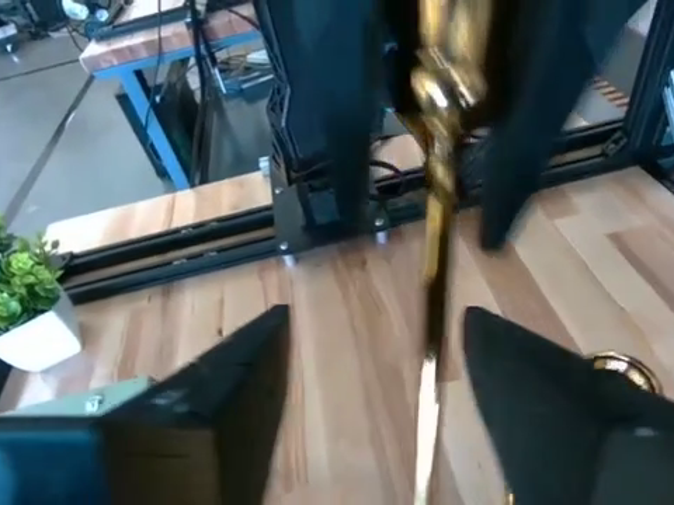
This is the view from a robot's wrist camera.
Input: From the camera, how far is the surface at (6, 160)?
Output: 2909 millimetres
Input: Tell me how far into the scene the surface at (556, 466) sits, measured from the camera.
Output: 69 millimetres
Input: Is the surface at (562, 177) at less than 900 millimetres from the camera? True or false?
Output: True
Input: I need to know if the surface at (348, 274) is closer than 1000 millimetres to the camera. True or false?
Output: True
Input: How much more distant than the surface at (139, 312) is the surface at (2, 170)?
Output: 2333 millimetres
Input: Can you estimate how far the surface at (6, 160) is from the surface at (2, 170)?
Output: 118 millimetres
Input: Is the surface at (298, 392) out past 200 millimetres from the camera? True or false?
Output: True
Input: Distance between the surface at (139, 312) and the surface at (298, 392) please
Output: 219 millimetres
